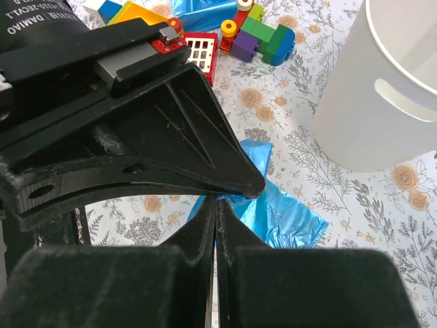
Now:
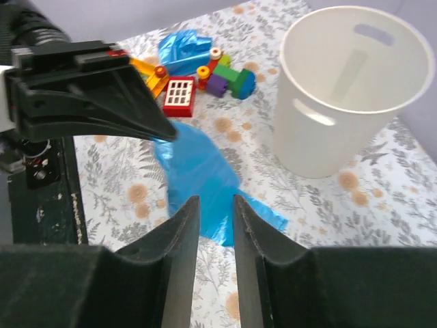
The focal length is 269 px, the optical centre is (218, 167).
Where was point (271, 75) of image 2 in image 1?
[313, 34]
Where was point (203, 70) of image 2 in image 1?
[228, 26]
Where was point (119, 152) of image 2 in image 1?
hidden
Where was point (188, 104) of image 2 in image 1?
[208, 70]
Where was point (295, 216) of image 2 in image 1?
[338, 218]
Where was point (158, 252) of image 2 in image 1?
on the gripper
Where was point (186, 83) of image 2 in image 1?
[206, 41]
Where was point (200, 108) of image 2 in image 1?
[223, 76]
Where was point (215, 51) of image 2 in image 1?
[245, 0]
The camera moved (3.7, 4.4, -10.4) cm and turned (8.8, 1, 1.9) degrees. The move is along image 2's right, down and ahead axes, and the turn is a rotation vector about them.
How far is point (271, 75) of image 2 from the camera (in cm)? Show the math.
Match in image 1: (313, 34)
Lens distortion: small
Corrected for the turn = (313, 34) rotated by (-8.8, -1, -1.9) degrees = (299, 80)
Disparity in x = 299 - 271 = 28 px
Pixels from centre = 299 - 218 = 81 px
Depth = (focal length × move right - pixels from centre × move ahead) / disparity = (269 × 3.7 - 81 × (-10.4)) / 28 = (995.3 - (-842.4)) / 28 = 1837.7 / 28 = 65.6 cm
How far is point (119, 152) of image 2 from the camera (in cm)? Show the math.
Match in image 1: hidden, so can't triangulate
Depth by eye ≈ 59.6 cm
